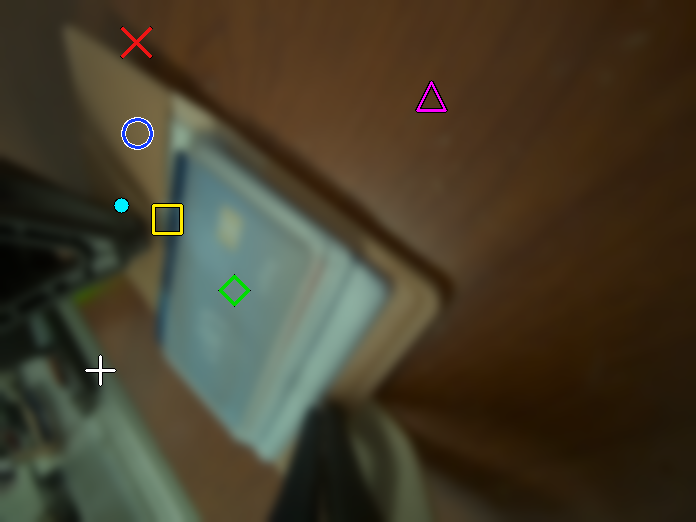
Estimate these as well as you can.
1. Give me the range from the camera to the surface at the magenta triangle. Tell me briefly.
About 61 mm from the camera.
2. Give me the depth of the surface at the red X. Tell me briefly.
I'd say 102 mm.
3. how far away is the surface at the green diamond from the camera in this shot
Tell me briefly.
It's about 96 mm away.
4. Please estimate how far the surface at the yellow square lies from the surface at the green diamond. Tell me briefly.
Roughly 40 mm.
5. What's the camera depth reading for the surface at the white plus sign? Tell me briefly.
Roughly 250 mm.
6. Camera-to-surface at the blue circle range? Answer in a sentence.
The surface at the blue circle sits about 109 mm away.
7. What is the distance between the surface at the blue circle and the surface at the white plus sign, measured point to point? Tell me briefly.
Straight line: 244 mm.
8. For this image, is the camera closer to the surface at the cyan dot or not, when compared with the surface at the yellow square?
No
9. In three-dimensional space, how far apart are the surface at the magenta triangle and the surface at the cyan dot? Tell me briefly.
~147 mm
